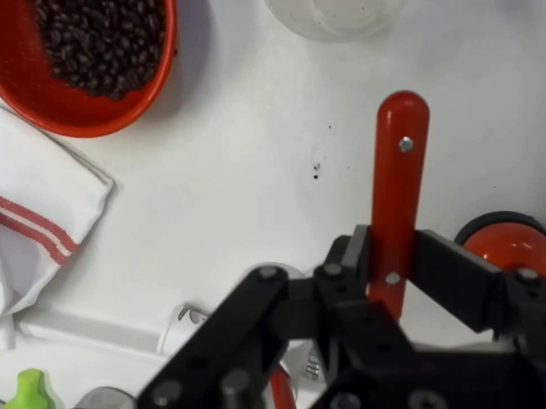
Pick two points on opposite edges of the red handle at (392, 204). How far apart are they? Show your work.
Actual span: about 1.6 cm
Opposite edges: (372, 202), (417, 207)
Span in pixels = sqrt((417 - 372)^2 + (207 - 202)^2) = 45 px
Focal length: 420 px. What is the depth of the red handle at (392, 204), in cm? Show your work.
Depth = focal length * actual span / span in pixels = 420 * 1.6 / 45 = 14.9 cm
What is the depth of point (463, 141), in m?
0.29
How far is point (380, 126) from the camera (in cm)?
14.2
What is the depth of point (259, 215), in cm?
34.7
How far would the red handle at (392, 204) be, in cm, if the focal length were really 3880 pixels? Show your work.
Depth = focal length * actual span / span in pixels = 3880 * 1.6 / 45 = 138.0 cm
